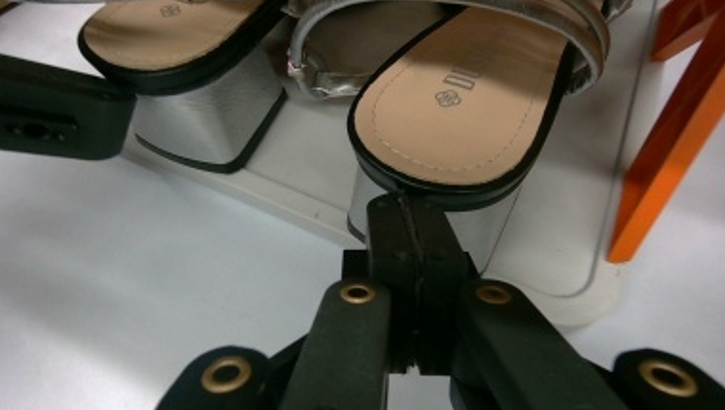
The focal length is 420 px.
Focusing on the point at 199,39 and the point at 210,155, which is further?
the point at 210,155

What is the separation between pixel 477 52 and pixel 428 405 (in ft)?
0.368

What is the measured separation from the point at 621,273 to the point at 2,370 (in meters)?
0.221

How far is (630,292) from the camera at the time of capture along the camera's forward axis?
0.150 metres

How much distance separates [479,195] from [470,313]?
0.033 m

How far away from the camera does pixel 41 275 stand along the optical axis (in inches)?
6.54

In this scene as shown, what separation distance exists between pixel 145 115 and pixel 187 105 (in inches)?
0.84

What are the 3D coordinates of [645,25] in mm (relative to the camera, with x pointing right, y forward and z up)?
(141, 204, 89)

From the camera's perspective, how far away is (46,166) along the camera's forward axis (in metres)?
0.192

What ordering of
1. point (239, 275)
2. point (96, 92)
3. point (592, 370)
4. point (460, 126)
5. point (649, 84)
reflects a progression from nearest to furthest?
point (592, 370), point (460, 126), point (96, 92), point (239, 275), point (649, 84)

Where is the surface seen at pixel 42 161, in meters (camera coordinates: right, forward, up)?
(-0.150, 0.194, 0.021)

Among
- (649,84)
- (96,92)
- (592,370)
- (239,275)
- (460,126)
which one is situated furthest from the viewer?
(649,84)

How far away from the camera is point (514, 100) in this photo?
103 mm

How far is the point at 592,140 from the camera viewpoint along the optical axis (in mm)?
172

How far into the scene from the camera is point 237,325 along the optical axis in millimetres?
153

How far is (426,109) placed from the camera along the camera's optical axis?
10.1 cm

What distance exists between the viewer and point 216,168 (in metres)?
0.171

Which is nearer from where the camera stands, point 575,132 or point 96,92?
point 96,92

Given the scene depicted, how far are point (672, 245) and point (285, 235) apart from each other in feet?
0.494

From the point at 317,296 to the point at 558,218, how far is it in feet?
0.313

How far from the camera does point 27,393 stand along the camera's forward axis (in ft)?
0.476

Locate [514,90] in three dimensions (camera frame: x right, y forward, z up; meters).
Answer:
(0.039, 0.106, 0.029)

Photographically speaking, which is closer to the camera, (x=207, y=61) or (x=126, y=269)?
(x=207, y=61)
